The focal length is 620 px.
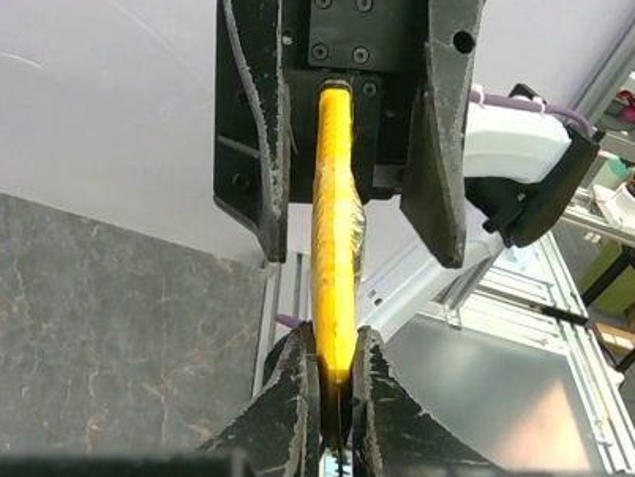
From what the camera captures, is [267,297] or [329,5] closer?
[329,5]

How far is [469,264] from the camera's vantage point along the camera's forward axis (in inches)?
23.18

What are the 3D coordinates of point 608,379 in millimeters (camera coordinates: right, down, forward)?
(478, 232, 981)

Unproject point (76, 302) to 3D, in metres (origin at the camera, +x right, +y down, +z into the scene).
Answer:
(-0.277, 0.074, 0.723)

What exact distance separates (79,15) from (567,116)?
0.545 m

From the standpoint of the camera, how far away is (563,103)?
789 millimetres

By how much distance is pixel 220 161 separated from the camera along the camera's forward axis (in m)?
0.226

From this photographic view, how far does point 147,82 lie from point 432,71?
637 mm

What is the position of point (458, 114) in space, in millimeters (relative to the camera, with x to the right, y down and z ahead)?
(44, -38, 191)

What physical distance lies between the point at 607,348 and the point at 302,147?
2401 mm

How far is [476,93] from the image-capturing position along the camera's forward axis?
456 millimetres

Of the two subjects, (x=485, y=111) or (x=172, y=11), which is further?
(x=172, y=11)

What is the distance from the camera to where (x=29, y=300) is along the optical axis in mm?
701

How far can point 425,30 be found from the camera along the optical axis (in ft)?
0.689

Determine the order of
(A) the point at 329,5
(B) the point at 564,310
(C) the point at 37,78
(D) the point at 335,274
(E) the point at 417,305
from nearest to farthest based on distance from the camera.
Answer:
(D) the point at 335,274
(A) the point at 329,5
(E) the point at 417,305
(C) the point at 37,78
(B) the point at 564,310

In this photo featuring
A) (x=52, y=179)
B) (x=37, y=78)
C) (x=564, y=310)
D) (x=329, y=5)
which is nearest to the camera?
(x=329, y=5)

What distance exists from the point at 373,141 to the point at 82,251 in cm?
63.4

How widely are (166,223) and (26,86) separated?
245 millimetres

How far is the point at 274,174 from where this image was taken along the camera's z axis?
176 mm

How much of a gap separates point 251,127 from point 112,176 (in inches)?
26.49

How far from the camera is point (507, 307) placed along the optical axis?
1.033 metres

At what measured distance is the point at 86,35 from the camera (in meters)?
0.739

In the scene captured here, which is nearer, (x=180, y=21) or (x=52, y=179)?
(x=180, y=21)
